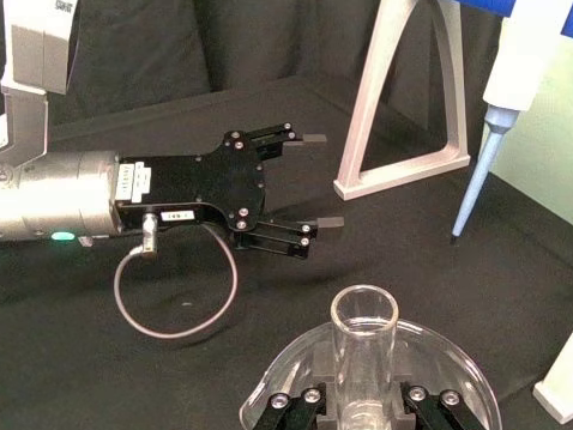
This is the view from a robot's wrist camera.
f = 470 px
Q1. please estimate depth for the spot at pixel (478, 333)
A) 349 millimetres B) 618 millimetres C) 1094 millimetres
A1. A)

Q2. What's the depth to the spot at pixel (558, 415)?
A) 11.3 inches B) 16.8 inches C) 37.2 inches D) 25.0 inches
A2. A)

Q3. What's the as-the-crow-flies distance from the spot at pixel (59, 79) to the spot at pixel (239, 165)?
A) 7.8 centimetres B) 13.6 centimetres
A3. B)

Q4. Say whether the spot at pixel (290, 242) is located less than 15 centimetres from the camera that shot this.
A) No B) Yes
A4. A)

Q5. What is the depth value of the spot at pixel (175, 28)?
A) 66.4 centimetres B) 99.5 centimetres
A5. A)

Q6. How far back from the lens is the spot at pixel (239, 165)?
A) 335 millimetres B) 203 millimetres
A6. A)

